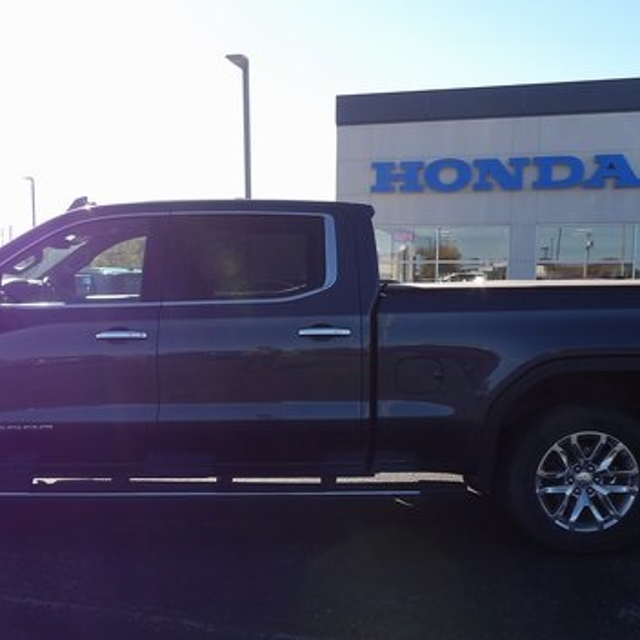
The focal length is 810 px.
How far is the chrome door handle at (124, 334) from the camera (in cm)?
419.2
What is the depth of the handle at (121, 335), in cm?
419.2
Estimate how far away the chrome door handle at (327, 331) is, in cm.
416.3
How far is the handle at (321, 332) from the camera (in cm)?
416.3
